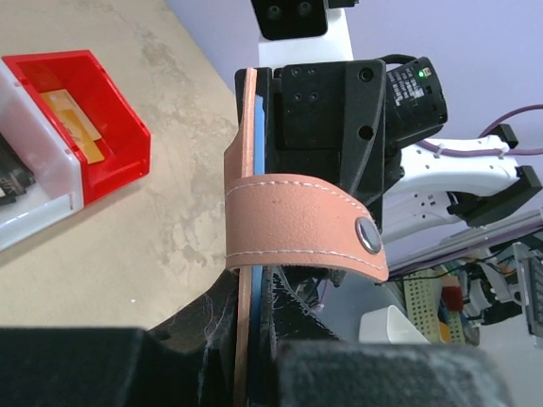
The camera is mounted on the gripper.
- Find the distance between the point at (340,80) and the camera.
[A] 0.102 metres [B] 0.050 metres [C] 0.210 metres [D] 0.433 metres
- C
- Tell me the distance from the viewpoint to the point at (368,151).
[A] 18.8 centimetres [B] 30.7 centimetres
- A
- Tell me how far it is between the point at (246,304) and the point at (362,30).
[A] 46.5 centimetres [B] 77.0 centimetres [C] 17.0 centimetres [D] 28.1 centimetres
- B
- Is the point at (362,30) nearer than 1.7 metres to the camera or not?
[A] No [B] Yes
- B
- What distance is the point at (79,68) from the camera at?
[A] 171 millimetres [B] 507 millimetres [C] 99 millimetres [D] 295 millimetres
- B
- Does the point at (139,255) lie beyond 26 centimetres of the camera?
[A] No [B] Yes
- B
